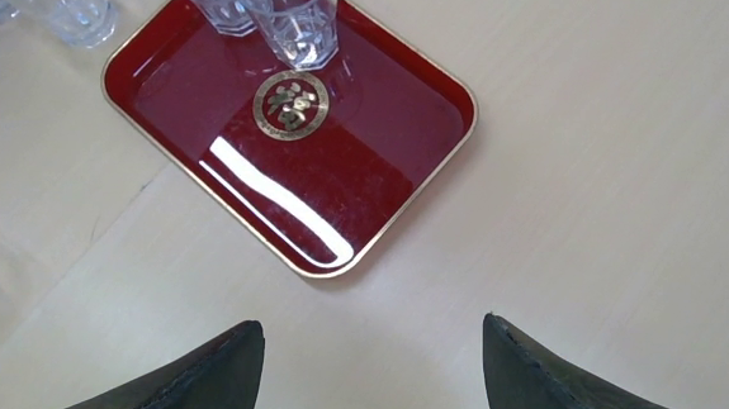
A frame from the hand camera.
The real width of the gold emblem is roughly 0.055 m.
